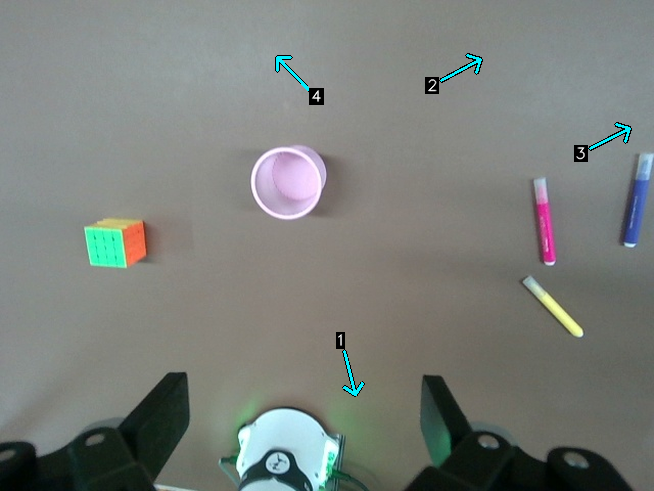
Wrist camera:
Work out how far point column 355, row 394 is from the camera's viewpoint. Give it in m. 0.697
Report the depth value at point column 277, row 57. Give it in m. 0.539
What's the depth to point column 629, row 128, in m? 0.525
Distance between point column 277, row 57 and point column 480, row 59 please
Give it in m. 0.270
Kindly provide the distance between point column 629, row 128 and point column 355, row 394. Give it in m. 0.574
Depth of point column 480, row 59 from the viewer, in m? 0.516
